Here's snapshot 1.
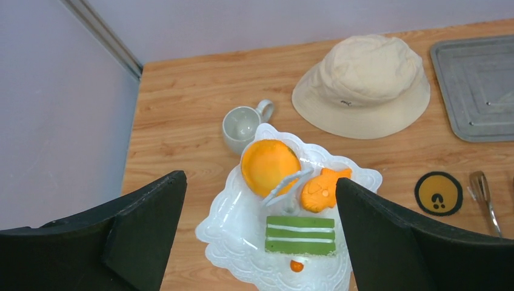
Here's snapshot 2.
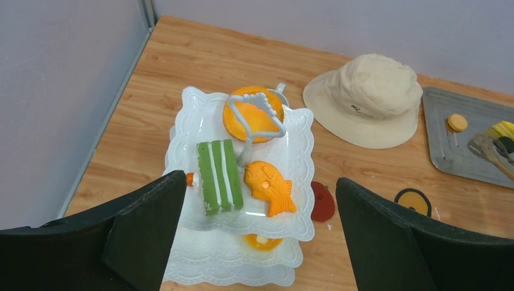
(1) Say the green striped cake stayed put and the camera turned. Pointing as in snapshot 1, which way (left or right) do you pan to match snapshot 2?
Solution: right
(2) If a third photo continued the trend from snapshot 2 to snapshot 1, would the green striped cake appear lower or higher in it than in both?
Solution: lower
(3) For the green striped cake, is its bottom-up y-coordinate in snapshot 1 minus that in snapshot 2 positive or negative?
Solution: negative
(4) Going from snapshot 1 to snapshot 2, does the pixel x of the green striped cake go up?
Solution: no
